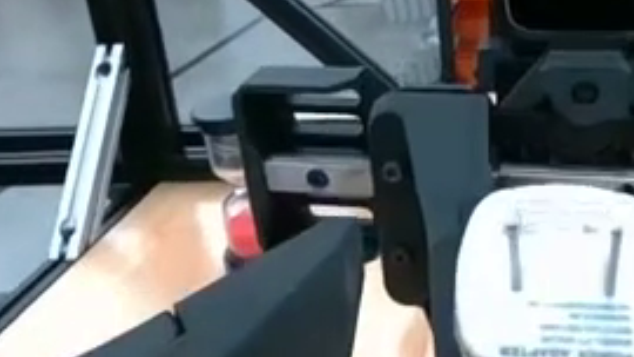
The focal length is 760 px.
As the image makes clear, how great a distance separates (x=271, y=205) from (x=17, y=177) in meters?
0.465

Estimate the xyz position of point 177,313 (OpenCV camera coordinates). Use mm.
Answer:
(-13, 13, 80)

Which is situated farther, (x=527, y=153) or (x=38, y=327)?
(x=38, y=327)

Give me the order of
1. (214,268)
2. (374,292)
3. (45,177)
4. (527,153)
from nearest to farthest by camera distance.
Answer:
(527,153) < (374,292) < (214,268) < (45,177)

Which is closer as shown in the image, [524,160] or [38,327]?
[524,160]

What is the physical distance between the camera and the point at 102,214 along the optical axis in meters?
0.545

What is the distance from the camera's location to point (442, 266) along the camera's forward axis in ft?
0.476

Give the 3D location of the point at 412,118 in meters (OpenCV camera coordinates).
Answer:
(0.022, -0.013, 0.171)

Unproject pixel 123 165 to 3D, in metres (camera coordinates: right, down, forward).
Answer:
(-0.135, -0.011, 0.598)

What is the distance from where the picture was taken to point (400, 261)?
0.617 feet

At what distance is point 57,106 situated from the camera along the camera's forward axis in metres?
2.982

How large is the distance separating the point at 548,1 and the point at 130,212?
436 mm

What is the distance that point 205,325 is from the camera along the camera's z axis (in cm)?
7.7

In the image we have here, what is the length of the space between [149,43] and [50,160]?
127mm

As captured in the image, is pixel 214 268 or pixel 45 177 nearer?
pixel 214 268

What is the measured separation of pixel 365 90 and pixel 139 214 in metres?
0.386

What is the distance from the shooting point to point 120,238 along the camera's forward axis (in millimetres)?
537

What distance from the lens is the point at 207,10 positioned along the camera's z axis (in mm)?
4084

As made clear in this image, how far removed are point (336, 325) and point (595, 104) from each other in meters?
0.112

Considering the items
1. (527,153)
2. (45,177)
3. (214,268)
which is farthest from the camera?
(45,177)

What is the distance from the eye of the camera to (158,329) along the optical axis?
0.252 ft

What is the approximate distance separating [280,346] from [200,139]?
0.548 m

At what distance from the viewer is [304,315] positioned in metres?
0.087
